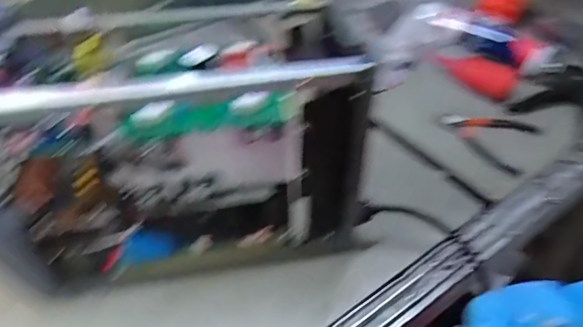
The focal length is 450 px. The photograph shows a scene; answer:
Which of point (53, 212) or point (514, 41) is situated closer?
point (53, 212)

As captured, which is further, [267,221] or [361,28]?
[361,28]

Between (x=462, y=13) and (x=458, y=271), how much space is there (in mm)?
515

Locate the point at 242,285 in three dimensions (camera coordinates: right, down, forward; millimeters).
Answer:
(-51, 128, 473)

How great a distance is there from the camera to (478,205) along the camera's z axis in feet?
1.923

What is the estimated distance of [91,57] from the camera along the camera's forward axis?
15.64 inches

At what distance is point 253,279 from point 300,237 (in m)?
0.067

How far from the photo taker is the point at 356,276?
507mm

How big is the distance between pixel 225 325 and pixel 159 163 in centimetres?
17.7

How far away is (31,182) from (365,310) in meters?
0.338

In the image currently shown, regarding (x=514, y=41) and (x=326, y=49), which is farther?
(x=514, y=41)

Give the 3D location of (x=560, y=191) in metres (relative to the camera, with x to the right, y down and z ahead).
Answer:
(0.355, 0.037, 0.597)

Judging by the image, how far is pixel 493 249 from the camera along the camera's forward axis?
1.701 ft

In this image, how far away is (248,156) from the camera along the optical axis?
40.6 cm

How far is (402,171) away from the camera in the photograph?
2.017ft

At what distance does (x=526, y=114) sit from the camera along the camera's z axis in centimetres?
68.8

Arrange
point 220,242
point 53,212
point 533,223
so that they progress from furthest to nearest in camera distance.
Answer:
point 533,223
point 220,242
point 53,212

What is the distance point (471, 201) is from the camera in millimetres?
591

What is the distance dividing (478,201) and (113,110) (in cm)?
45.9

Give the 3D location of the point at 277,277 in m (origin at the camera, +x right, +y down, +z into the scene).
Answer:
(-0.015, 0.123, 0.488)

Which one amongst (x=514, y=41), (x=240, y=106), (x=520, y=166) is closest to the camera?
(x=240, y=106)

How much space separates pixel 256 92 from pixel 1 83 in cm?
19.8

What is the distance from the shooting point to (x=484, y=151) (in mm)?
642
